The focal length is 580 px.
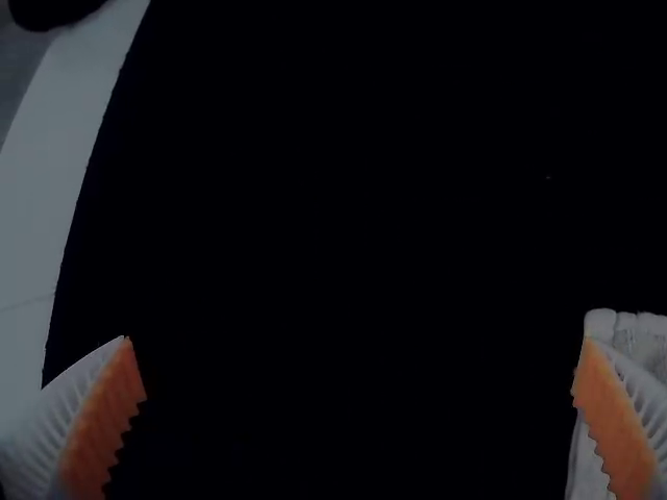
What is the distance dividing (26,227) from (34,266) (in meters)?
0.055

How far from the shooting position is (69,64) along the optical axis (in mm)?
557

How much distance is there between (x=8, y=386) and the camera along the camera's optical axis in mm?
343

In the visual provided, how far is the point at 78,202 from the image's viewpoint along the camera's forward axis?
15.25 inches

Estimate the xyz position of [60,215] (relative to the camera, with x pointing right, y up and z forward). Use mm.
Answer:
(-249, 37, 410)

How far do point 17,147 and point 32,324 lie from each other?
0.847ft

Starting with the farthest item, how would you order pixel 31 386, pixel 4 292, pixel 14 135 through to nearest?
pixel 14 135, pixel 4 292, pixel 31 386

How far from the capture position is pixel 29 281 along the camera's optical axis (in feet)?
1.270

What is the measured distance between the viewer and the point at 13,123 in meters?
0.544

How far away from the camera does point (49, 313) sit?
363 millimetres

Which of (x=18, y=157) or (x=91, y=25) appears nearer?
(x=18, y=157)

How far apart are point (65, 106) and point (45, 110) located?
0.143 feet

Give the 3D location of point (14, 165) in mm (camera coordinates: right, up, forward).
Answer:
(-369, 100, 489)

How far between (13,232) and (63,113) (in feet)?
0.475

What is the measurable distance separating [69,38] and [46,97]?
0.129 m

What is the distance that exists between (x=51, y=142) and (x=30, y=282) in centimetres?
16.7

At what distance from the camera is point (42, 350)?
0.348m

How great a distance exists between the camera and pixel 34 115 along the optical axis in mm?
526

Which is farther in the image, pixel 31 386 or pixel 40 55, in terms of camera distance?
pixel 40 55

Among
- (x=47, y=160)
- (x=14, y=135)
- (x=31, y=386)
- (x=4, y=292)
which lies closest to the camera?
(x=31, y=386)

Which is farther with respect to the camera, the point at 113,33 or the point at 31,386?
the point at 113,33

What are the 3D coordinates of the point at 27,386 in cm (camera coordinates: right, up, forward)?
(-24.3, -9.2, 33.6)

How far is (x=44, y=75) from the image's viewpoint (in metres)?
0.574
